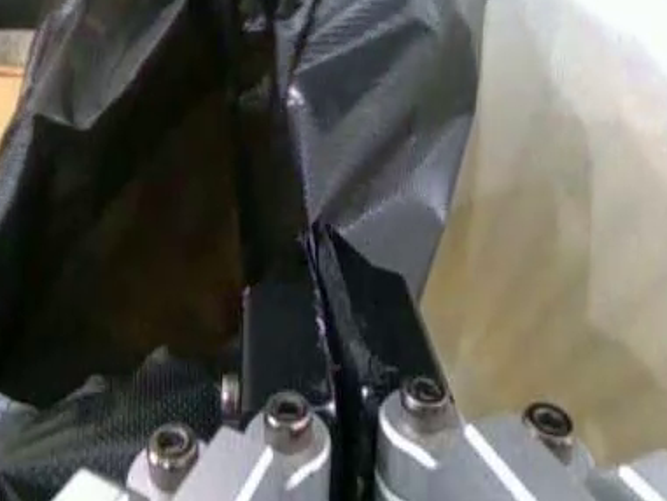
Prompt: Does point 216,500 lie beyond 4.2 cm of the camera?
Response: Yes.

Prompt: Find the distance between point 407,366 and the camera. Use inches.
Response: About 4.0 in.

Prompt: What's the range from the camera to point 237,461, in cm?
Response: About 7.7 cm.

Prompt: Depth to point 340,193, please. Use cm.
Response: About 14.0 cm.

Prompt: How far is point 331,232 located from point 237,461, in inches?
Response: About 2.5 in.

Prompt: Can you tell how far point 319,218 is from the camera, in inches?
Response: About 5.4 in.

